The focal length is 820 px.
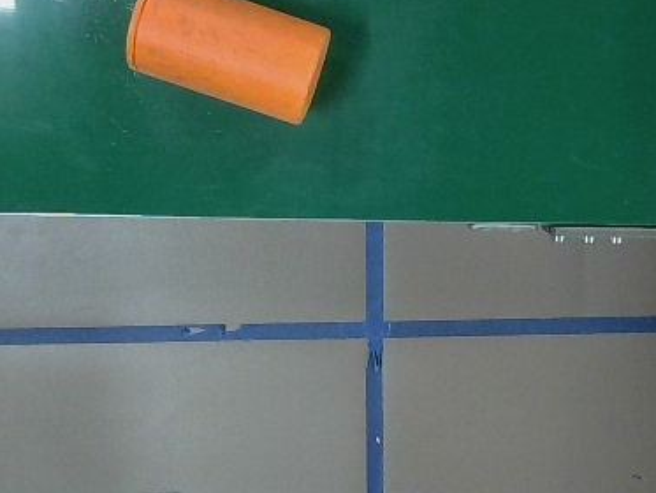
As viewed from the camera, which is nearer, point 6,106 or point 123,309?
point 6,106

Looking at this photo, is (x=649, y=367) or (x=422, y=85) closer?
(x=422, y=85)

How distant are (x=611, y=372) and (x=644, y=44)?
0.202 metres

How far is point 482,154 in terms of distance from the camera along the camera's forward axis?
1.291 feet

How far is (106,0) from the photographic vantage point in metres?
0.390

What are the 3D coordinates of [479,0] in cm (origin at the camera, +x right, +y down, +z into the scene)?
(7.2, -11.6, 38.1)

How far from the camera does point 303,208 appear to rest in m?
0.402

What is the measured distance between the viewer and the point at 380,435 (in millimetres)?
500

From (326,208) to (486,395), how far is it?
0.170 meters

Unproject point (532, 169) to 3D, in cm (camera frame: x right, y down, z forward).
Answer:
(9.9, -3.7, 39.4)

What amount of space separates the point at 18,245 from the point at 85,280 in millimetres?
43

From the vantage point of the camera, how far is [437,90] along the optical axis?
0.390 m

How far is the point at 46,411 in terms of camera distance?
50.5 centimetres

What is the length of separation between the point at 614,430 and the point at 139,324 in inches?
11.49

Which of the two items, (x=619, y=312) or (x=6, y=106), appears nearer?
(x=6, y=106)

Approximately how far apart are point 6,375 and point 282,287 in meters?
0.174

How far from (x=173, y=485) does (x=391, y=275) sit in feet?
0.613

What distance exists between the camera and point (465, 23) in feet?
1.257

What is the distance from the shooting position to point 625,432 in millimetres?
493

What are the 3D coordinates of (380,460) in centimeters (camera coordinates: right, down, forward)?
(3.2, 13.0, 50.3)

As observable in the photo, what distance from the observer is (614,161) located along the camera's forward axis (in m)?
0.391
